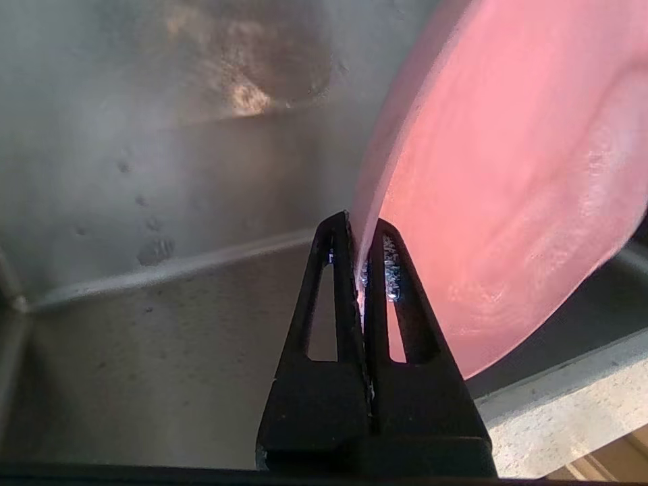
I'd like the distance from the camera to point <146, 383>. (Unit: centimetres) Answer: 29 cm
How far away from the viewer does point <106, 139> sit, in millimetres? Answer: 297 mm
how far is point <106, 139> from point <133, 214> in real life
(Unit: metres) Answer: 0.06 m
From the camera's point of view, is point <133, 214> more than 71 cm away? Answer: no
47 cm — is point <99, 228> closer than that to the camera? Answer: yes
